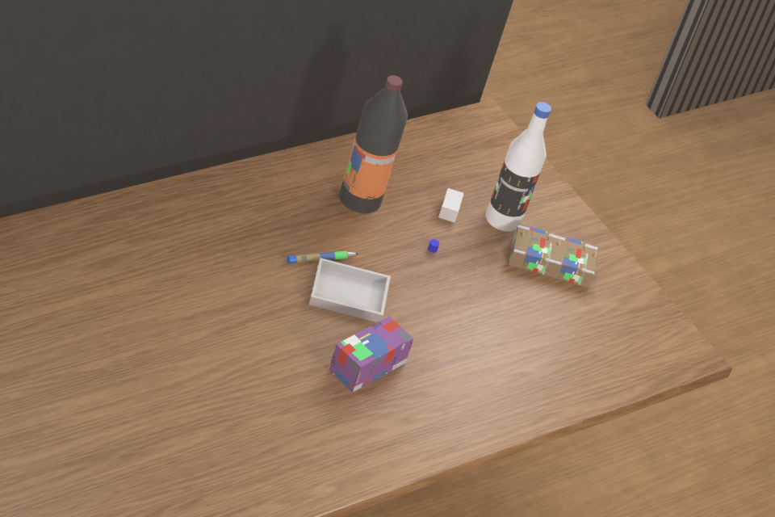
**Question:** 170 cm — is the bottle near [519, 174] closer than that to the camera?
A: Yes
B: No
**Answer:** B

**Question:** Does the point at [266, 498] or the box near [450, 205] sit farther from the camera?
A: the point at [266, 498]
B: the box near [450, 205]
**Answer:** B

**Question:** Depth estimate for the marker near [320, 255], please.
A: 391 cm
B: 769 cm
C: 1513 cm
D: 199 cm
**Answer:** A

